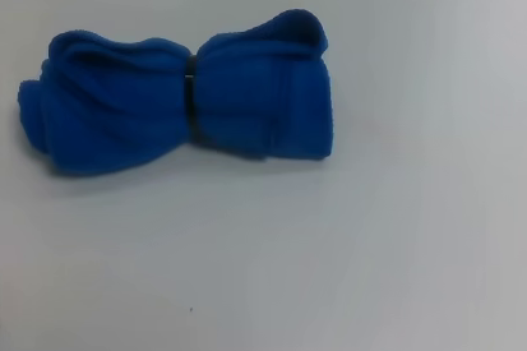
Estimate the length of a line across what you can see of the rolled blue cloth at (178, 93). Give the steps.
Real span ≈ 16.1 cm
Edge pixels: (20, 105), (329, 83)
Span in pixels = √((329 − 20)² + (105 − 83)²) = 310 px
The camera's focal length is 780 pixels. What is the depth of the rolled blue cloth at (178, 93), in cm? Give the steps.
Distance from the camera = focal length × real span ÷ span in pixels = 780 × 16.1 ÷ 310 = 40.5 cm
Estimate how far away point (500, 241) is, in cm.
40.4
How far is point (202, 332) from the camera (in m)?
0.373
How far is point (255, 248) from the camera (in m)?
0.399
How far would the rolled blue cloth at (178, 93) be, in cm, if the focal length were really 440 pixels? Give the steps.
Distance from the camera = focal length × real span ÷ span in pixels = 440 × 16.1 ÷ 310 = 22.9 cm
